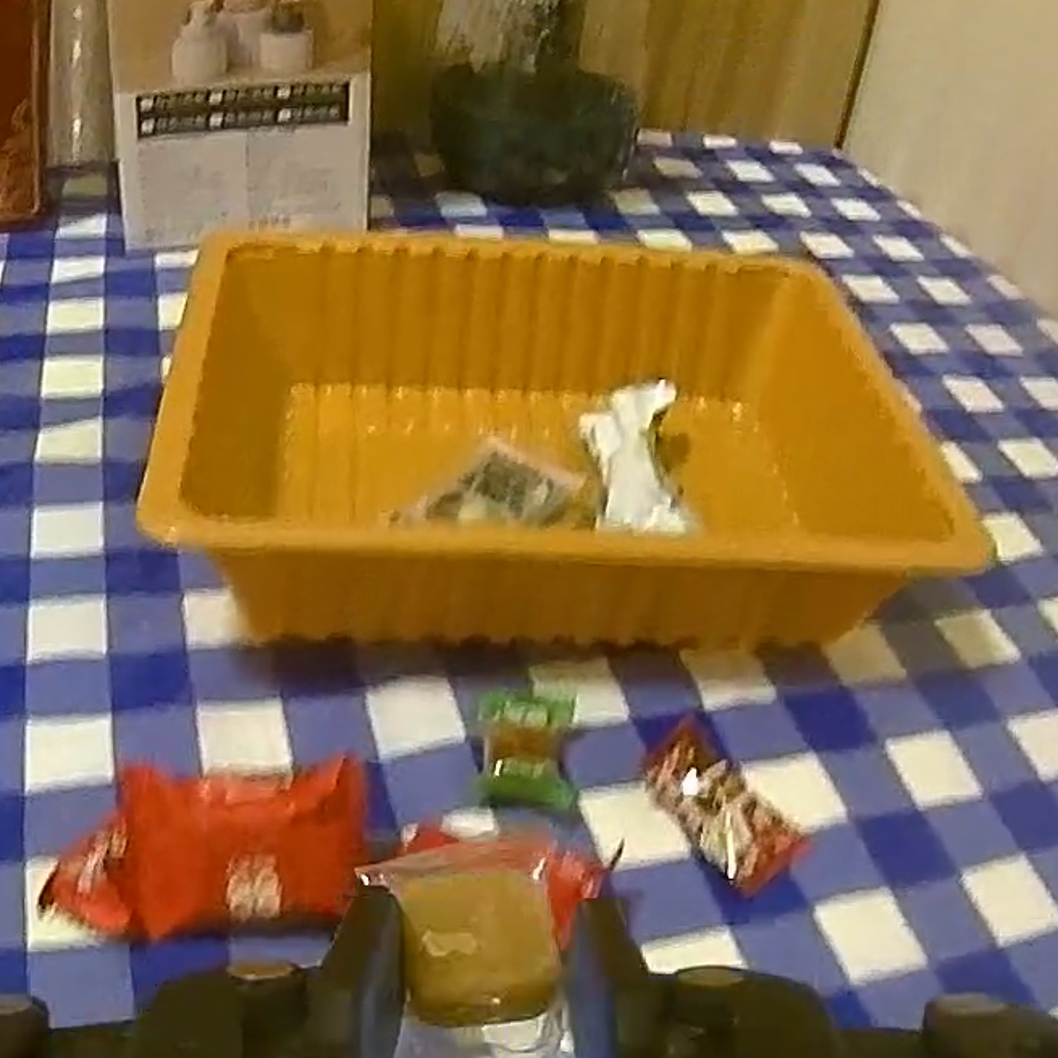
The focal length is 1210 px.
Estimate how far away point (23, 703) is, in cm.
36.2
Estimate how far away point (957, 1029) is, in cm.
9.0
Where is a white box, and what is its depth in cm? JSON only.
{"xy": [246, 52], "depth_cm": 53.8}
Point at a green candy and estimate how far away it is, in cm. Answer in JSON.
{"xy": [529, 747], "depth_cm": 35.5}
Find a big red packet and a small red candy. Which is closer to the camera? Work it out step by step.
Big red packet: pixel (218, 843), depth ≈ 29.8 cm
Small red candy: pixel (727, 811), depth ≈ 34.4 cm
Depths: 29.8 < 34.4
Closer to the camera: big red packet
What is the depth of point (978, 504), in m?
0.502
